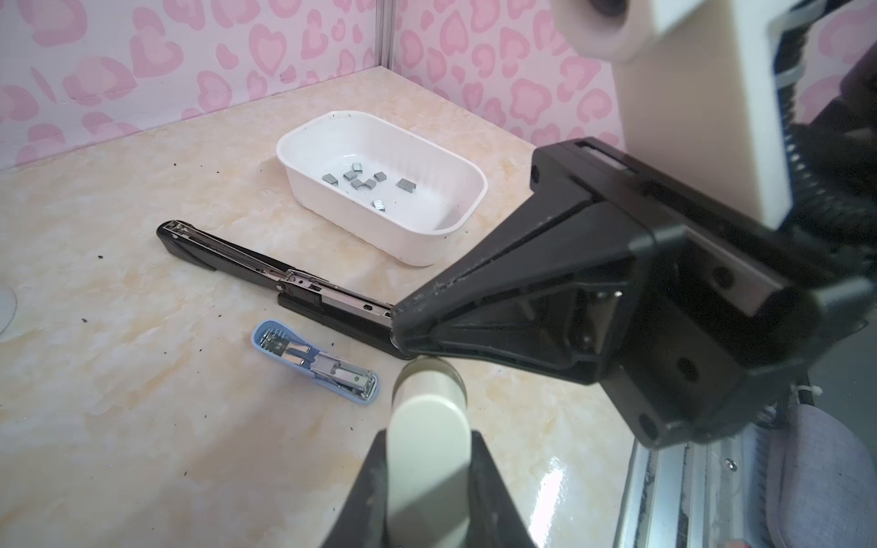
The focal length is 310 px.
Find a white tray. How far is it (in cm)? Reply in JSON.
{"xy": [342, 138], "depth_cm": 45.0}
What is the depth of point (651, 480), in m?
0.268
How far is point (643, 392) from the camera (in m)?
0.101
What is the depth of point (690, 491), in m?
0.267
